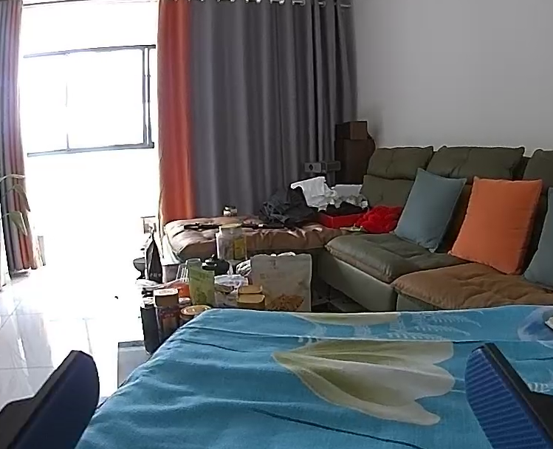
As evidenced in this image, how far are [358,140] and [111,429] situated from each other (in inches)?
139.42

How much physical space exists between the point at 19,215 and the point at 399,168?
9.245 feet

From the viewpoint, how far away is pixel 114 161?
3.710m

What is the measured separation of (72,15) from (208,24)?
3.985 ft

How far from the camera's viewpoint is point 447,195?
7.127 feet

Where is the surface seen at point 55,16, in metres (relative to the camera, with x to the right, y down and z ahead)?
(-1.915, -1.789, 3.312)

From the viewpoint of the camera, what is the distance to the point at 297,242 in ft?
8.133

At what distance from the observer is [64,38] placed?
3382 millimetres

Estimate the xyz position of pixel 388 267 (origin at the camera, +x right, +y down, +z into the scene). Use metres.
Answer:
(0.478, 0.184, 1.901)

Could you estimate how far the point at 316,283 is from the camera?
2.541 m

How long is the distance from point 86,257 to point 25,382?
215.8cm

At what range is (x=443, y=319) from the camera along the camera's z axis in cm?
44.5

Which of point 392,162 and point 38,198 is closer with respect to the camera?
point 392,162

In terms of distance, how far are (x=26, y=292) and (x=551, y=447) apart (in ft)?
11.090

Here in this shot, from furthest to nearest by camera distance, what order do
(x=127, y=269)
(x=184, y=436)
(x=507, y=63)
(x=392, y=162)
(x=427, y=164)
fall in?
(x=127, y=269)
(x=392, y=162)
(x=427, y=164)
(x=507, y=63)
(x=184, y=436)

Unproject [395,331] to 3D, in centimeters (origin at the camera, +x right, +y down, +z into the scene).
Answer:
(11.8, 10.6, 43.5)

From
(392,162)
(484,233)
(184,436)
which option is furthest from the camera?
(392,162)

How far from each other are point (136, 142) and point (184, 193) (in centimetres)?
63.8

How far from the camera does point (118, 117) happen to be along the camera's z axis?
143.43 inches

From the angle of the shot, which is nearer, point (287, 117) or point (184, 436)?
point (184, 436)

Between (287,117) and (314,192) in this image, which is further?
(287,117)

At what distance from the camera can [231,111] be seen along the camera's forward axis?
144.51 inches

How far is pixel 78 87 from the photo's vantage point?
3497 mm
